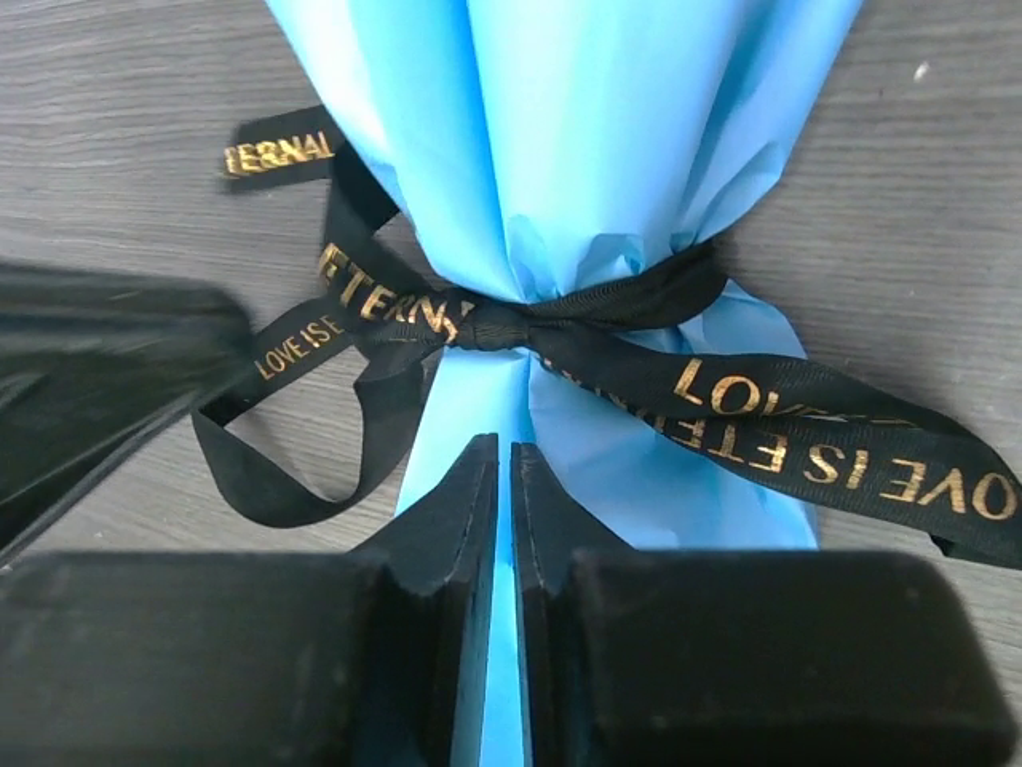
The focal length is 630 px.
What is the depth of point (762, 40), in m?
0.136
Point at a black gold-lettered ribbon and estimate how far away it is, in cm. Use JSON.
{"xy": [789, 424], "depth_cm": 13.9}
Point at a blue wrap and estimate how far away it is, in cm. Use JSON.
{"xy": [559, 143], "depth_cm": 12.5}
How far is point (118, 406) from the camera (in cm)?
12.1
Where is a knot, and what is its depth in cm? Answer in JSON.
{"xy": [495, 326], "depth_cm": 15.2}
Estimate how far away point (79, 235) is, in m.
0.306
